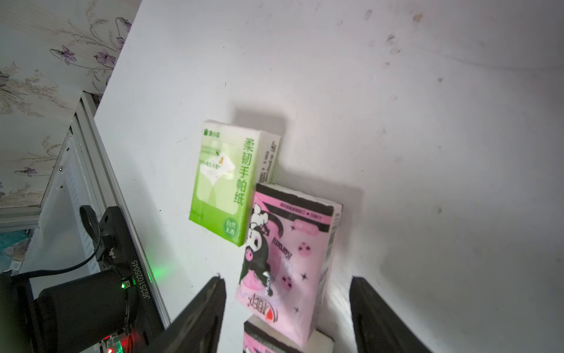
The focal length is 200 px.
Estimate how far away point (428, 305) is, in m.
0.099
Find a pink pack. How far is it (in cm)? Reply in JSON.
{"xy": [294, 219], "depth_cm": 10.7}
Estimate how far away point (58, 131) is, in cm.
34.0
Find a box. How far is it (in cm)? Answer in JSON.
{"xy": [263, 340], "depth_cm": 11.4}
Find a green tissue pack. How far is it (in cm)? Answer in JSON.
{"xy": [238, 152], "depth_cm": 12.4}
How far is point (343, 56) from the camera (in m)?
0.122
